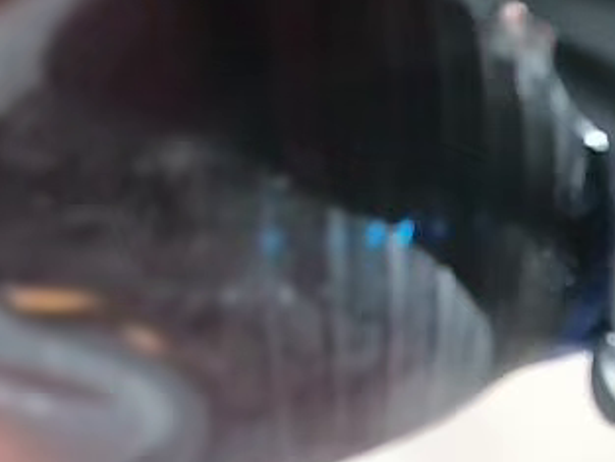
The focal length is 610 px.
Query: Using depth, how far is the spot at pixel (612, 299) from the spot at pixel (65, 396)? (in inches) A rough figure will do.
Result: 3 in
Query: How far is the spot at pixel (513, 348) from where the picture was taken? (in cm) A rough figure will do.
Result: It's about 9 cm away.
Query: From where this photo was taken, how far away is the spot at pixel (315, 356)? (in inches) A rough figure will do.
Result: 3 in, roughly.
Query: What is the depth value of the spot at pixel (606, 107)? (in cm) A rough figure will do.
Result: Its depth is about 6 cm.
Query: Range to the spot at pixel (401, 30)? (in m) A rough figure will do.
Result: It's roughly 0.07 m from the lens.
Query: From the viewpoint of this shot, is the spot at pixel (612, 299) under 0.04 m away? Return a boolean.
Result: False
